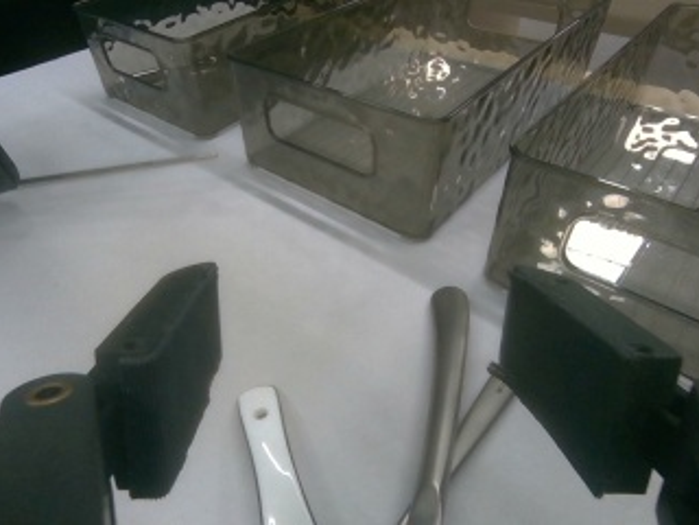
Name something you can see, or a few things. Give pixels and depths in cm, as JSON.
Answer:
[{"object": "white spoon", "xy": [278, 464], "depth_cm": 18.4}, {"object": "rod", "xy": [119, 167], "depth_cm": 33.8}]

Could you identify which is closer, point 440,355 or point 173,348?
point 173,348

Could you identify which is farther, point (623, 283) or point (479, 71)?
point (479, 71)

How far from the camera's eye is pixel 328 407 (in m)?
0.204

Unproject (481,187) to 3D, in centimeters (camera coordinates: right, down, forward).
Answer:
(8.6, -4.9, 31.8)

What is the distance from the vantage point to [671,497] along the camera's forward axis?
0.069 metres

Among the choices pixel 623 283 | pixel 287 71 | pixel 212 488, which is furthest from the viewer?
pixel 287 71

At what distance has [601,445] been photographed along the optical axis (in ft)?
0.251

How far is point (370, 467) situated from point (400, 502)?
0.055 ft

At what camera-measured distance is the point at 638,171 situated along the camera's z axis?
33.0cm

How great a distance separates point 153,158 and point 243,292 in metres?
0.163

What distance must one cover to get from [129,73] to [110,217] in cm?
15.1

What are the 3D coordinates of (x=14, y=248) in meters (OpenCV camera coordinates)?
(-0.206, -0.009, 0.276)

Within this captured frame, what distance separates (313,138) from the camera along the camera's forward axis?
0.941 feet

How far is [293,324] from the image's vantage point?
0.236m

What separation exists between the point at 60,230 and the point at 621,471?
0.315 m

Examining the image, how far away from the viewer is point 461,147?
0.258 meters

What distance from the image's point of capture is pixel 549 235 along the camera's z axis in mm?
216
